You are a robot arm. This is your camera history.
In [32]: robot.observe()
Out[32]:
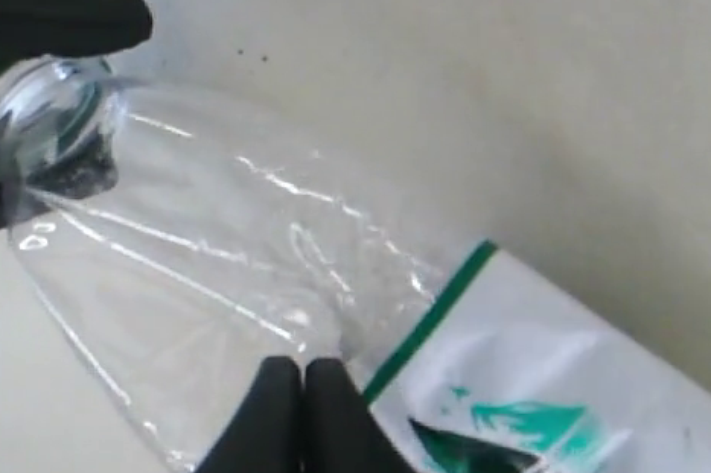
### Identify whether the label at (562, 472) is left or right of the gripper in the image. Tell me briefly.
Hmm, right.

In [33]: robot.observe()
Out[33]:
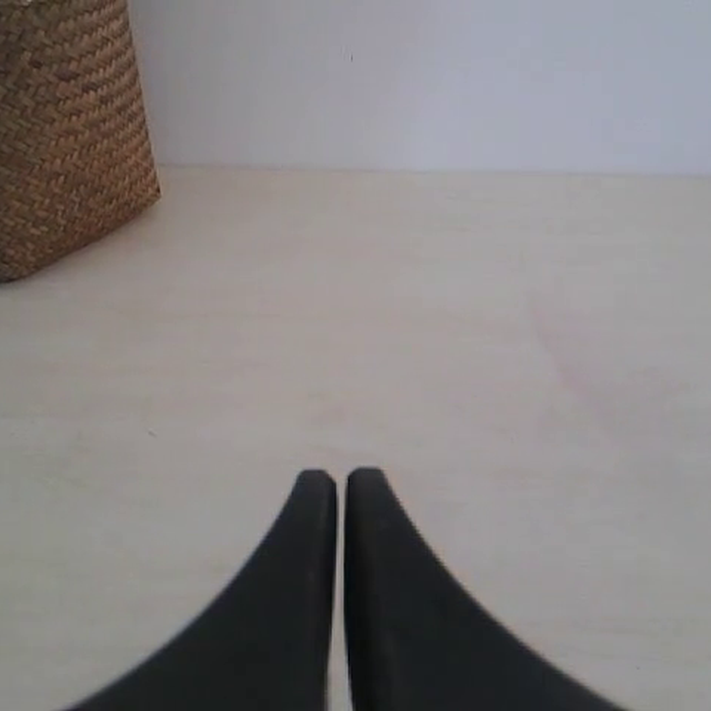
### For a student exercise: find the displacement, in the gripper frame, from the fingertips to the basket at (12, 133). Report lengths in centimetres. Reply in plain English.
19.9 centimetres left, 2.4 centimetres up and 35.7 centimetres forward in the gripper frame.

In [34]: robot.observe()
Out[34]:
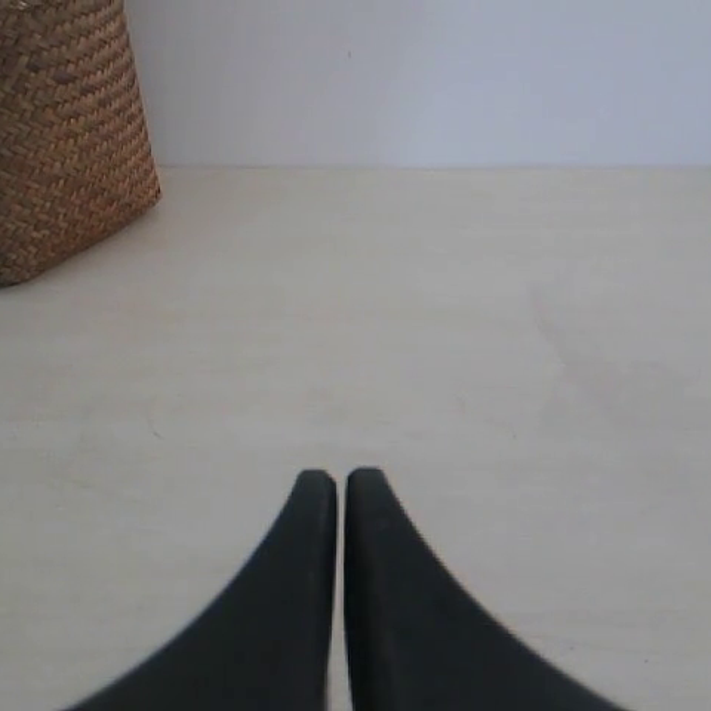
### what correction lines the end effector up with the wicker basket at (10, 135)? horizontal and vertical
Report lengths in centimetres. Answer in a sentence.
Move 20.0 centimetres left and 2.3 centimetres up to align with the wicker basket at (10, 135).

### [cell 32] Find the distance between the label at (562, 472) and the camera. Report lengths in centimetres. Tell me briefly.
Somewhere near 10.0 centimetres.

